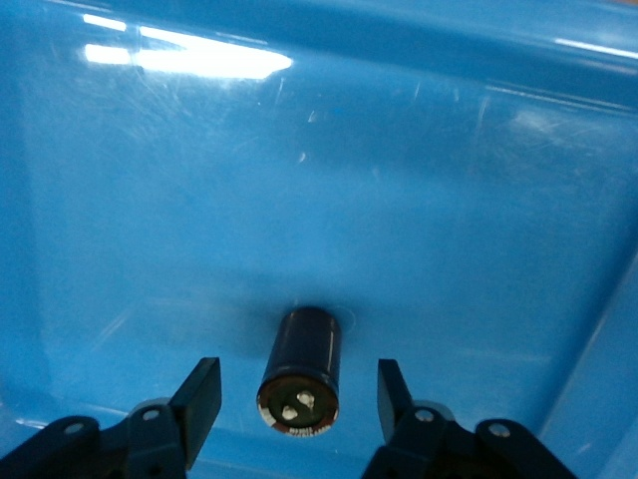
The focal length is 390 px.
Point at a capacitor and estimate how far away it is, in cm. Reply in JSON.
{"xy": [301, 369], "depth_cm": 14.0}
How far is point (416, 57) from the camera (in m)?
0.132
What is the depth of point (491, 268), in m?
0.163
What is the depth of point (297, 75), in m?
0.140
